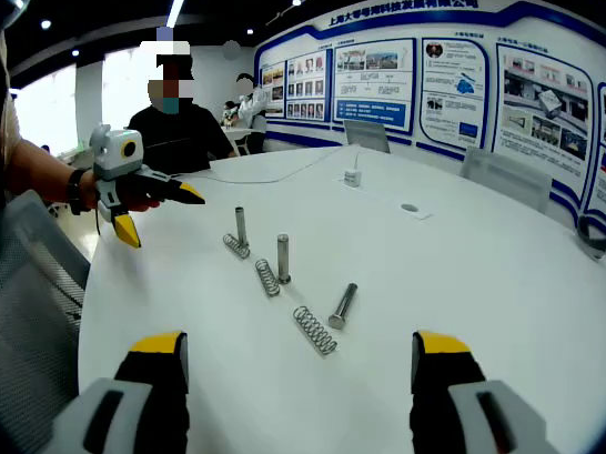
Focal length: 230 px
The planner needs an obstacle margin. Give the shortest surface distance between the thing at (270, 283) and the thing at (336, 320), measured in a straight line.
62 millimeters

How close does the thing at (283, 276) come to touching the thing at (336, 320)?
63 millimeters

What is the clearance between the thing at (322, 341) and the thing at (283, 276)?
45 millimeters

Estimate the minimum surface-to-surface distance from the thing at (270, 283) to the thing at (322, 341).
31 millimeters

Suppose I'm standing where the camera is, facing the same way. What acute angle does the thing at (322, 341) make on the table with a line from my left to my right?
58 degrees

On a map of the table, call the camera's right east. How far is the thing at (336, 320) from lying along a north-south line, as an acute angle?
23 degrees

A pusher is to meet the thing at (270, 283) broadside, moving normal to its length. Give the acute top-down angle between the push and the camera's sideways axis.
25 degrees

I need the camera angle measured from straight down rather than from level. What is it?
62 degrees

